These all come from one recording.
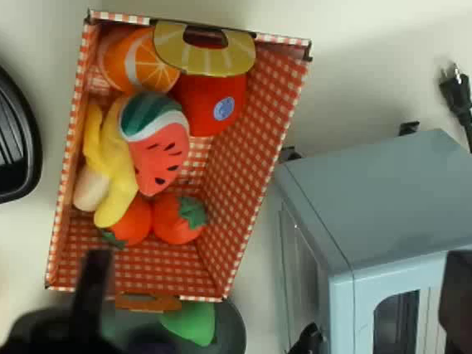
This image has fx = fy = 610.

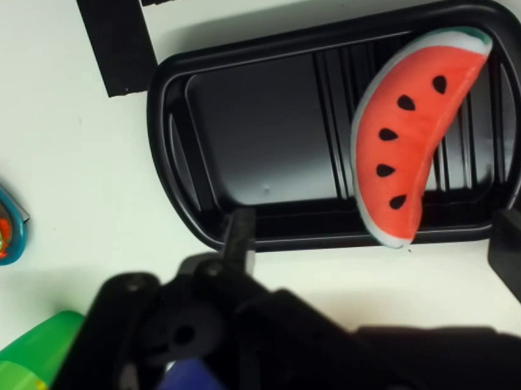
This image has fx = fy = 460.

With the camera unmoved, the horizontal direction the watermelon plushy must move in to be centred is left.
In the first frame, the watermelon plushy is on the left.
